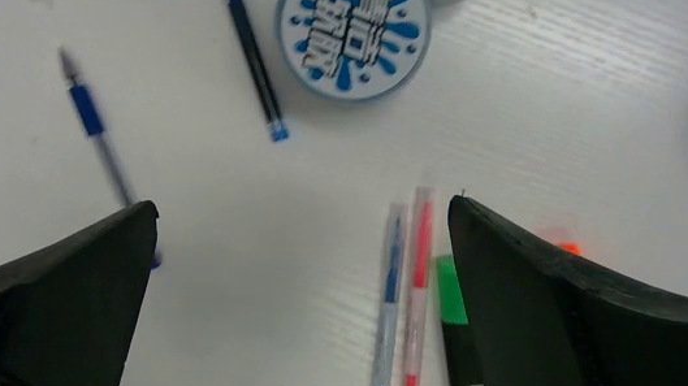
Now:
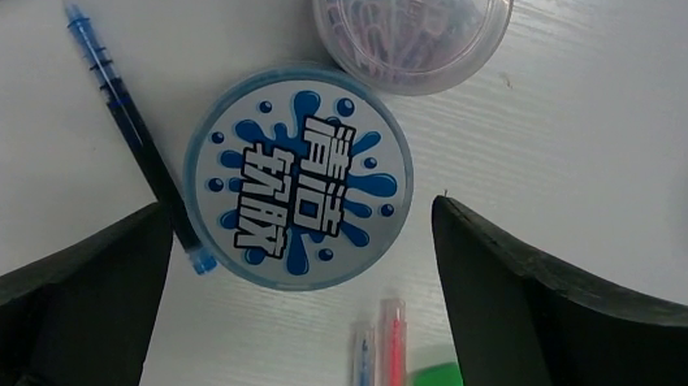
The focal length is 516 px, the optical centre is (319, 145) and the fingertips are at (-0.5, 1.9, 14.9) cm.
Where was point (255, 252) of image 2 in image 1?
[316, 71]
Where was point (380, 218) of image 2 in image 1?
[406, 54]
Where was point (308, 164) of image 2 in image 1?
[358, 11]
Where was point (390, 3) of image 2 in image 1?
out of view
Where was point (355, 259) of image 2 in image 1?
[386, 83]
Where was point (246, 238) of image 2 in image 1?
[311, 60]
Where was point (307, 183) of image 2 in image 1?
[356, 24]
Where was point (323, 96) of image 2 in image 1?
out of view
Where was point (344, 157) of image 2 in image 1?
[383, 8]
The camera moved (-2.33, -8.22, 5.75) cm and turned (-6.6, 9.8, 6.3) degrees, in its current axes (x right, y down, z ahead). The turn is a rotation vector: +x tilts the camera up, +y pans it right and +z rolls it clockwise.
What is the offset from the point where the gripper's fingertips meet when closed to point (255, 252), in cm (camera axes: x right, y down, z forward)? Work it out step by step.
Match in image 1: (316, 71)
Lens distortion: small
Without the rotation = (316, 71) rotated by (6.6, -9.8, -6.3) degrees = (214, 13)
Disparity in y = 13 - 252 = -239 px
Pixels from centre = 13 - 145 = -132 px
Depth = (focal length * move down - pixels from centre * move ahead) / disparity = (516 * (-8.22) - (-132) * 5.75) / (-239) = (-4241.52 - (-759)) / (-239) = -3482.52 / (-239) = 14.6 cm
Right of the camera = (x - centre x) * depth / focal length = (255 - 319) * 14.6 / 516 = -1.8 cm
Down from the camera = (y - centre y) * depth / focal length = (252 - 145) * 14.6 / 516 = 3.0 cm
From the fingertips = (right, down, depth) - fingertips = (-1.8, 3.0, 14.6) - (-0.5, 1.9, 14.9) = (-1.3, 1.1, -0.3) cm
Would the fingertips close on that exact spot? yes
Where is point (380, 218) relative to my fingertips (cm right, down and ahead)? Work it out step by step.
Match in image 1: (406, 54)
Lens distortion: small
Without the rotation = (406, 54) rotated by (6.6, -9.8, -6.3) degrees = (304, -12)
Disparity in y = -12 - 218 = -230 px
Pixels from centre = -12 - 145 = -157 px
Depth = (focal length * move down - pixels from centre * move ahead) / disparity = (516 * (-8.22) - (-157) * 5.75) / (-230) = (-4241.52 - (-902.75)) / (-230) = -3338.77 / (-230) = 14.5 cm
Right of the camera = (x - centre x) * depth / focal length = (380 - 319) * 14.5 / 516 = 1.7 cm
Down from the camera = (y - centre y) * depth / focal length = (218 - 145) * 14.5 / 516 = 2.1 cm
From the fingertips = (right, down, depth) - fingertips = (1.7, 2.1, 14.5) - (-0.5, 1.9, 14.9) = (2.2, 0.2, -0.4) cm
Would the fingertips close on that exact spot? maybe
